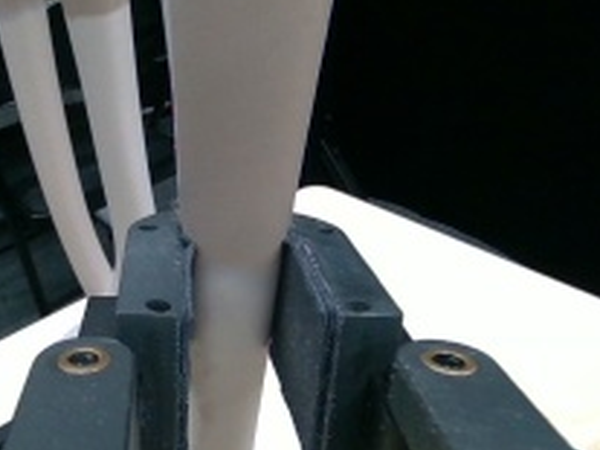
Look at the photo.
point <242, 13> observed depth (cm)	7.4
sensor-to-point <215, 178> distance (cm)	8.8
depth of point <430, 190> (cm)	159.7
